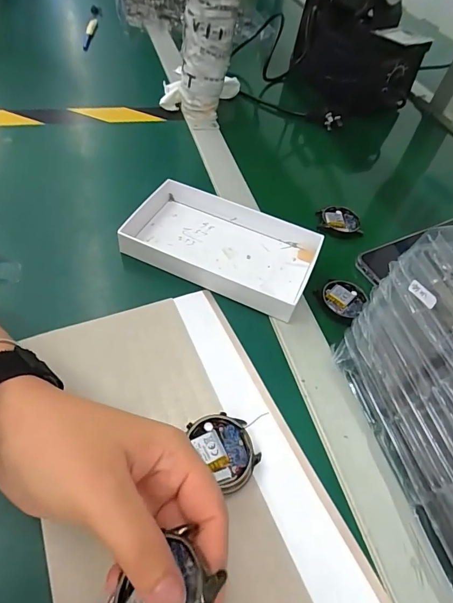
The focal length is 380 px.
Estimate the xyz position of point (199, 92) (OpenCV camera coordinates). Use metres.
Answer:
(-0.035, -0.272, 0.490)

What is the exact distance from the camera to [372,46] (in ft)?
1.972

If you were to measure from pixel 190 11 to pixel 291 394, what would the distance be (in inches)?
17.16

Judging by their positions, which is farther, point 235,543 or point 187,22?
point 187,22

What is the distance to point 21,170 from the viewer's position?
0.608 meters

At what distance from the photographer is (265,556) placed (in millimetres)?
241

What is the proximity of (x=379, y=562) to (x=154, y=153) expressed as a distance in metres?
0.518

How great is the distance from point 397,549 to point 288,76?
709mm

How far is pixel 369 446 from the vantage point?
11.21 inches

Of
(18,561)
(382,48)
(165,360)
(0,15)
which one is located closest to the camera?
(18,561)

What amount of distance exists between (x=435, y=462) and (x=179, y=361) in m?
0.186

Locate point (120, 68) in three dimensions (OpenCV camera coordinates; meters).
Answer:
(-0.237, -0.522, 0.836)

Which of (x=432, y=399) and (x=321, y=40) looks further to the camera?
(x=321, y=40)

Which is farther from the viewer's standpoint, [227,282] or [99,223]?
[99,223]

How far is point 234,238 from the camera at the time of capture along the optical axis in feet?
1.306

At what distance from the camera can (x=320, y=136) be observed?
0.711 metres

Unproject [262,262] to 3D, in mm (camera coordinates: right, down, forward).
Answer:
(36, -38, 380)

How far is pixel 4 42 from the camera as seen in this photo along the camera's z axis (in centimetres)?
103.6

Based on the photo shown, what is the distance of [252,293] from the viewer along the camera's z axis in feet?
1.077

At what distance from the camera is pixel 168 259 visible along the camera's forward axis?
0.342 metres

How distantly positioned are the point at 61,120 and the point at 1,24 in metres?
0.810

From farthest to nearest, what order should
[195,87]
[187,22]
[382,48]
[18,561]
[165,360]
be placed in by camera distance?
[382,48], [195,87], [187,22], [165,360], [18,561]

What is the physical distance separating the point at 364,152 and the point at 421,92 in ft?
0.466
